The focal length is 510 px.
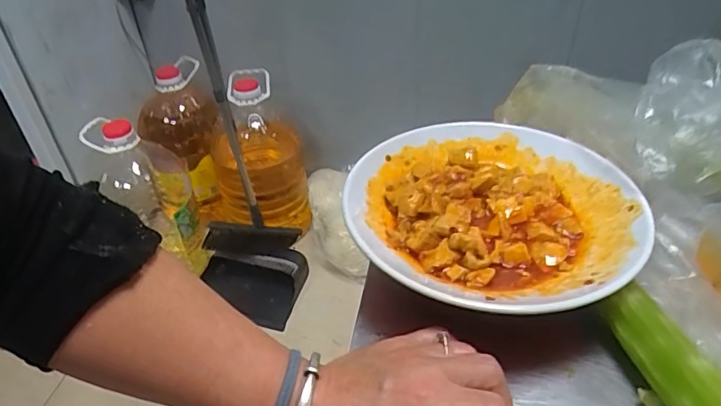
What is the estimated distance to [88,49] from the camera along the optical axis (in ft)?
3.951

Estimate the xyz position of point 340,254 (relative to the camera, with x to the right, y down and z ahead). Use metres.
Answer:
(-0.057, 0.143, 1.424)

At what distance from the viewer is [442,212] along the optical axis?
0.387 meters

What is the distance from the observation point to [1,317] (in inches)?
9.17

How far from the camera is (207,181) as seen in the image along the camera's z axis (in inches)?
57.29

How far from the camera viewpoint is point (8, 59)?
39.07 inches

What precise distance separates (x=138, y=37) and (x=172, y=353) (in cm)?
136.0

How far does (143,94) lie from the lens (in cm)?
139.6

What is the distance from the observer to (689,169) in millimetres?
398

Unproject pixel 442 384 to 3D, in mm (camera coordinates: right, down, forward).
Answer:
(42, 94, 269)

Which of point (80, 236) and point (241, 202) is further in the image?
point (241, 202)

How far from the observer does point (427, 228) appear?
0.377 metres

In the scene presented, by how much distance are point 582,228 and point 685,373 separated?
12.6 cm

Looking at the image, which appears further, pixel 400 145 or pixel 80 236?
pixel 400 145

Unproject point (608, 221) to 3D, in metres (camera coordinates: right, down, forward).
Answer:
(0.177, 0.013, 0.382)

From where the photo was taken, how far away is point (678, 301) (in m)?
0.350

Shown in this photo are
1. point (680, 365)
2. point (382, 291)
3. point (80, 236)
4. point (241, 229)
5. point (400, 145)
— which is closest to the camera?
point (80, 236)

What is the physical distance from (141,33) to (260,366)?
4.487 ft

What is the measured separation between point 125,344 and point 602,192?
34.7 centimetres

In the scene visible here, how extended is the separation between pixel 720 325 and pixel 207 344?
12.23 inches

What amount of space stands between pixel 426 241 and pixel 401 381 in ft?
0.394

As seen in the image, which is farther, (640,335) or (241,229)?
(241,229)

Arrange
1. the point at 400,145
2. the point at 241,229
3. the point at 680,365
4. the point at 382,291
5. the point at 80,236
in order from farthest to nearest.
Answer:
the point at 241,229, the point at 400,145, the point at 382,291, the point at 680,365, the point at 80,236
